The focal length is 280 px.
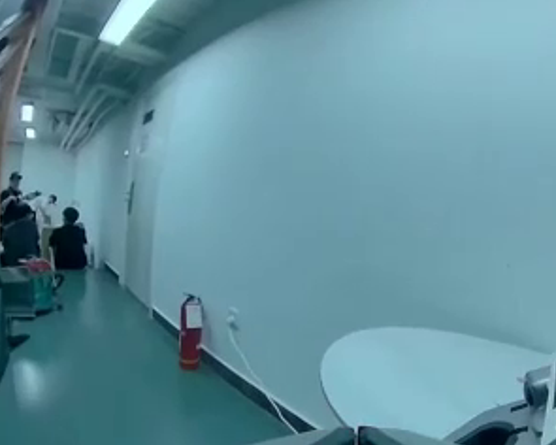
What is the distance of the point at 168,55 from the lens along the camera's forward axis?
2.99 meters

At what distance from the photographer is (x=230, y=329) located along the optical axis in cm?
160.0

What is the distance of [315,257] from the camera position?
1183 mm

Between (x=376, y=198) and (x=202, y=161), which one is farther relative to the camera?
(x=202, y=161)

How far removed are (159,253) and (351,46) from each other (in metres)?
2.08

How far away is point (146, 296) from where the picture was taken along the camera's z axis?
8.894ft

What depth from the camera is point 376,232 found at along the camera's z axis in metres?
0.99

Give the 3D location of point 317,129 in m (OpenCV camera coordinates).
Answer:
(0.162, -0.414, 1.268)

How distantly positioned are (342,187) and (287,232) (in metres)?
0.34

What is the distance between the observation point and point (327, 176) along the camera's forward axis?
47.00 inches

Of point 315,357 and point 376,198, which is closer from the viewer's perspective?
point 376,198

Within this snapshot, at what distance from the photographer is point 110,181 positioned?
4.16 metres

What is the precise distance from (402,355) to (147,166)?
2.96 m

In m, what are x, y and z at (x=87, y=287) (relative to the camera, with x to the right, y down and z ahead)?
(-2.296, 0.664, 3.231)

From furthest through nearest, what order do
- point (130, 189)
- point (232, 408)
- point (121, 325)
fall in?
point (130, 189) > point (121, 325) > point (232, 408)

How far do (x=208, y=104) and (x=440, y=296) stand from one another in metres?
1.96

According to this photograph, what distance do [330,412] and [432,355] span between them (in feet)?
2.50

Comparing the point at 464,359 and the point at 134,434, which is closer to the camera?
the point at 464,359

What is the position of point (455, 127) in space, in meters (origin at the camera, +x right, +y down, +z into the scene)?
(0.553, -0.339, 0.822)

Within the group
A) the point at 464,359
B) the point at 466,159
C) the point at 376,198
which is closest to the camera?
the point at 464,359

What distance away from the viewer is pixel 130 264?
310.8 cm

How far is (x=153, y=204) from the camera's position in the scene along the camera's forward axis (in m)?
2.65

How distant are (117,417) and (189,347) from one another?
59.8cm
